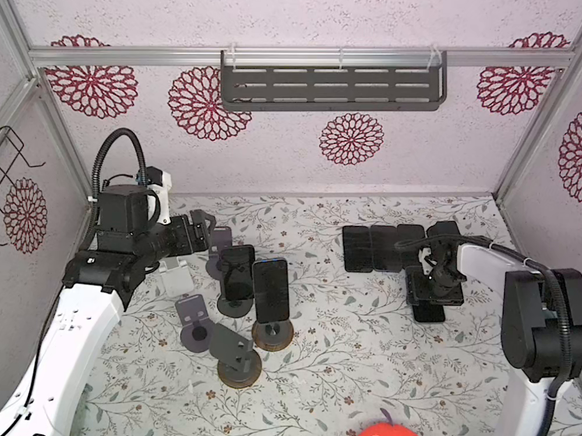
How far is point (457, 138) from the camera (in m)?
1.150
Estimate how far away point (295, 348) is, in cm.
94.6
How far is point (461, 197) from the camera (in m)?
1.248
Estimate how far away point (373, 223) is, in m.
1.184
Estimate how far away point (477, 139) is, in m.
1.149
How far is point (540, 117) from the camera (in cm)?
106.1
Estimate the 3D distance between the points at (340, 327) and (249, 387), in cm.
24.3
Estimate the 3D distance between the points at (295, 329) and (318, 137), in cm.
50.9
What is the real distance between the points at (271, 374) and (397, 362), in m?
0.269
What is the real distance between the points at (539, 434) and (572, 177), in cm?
65.7
